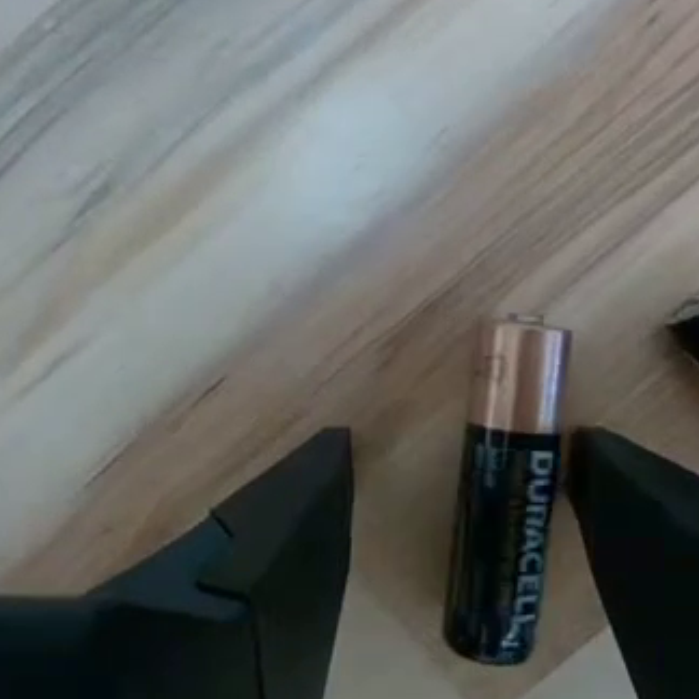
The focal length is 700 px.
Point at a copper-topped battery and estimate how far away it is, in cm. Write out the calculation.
Location: (512, 492)
Opposite edges: (488, 662), (528, 320)
Span in the image = sqrt((528 - 488)^2 + (662 - 320)^2) = 344 px
Actual span ≈ 4.9 cm
Depth = focal length * actual span / span in the image = 700 * 4.9 / 344 = 10.0 cm
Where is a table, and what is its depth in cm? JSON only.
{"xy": [132, 210], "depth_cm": 10.2}
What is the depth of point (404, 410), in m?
0.103
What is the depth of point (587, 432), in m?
0.103
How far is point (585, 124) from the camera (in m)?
0.097
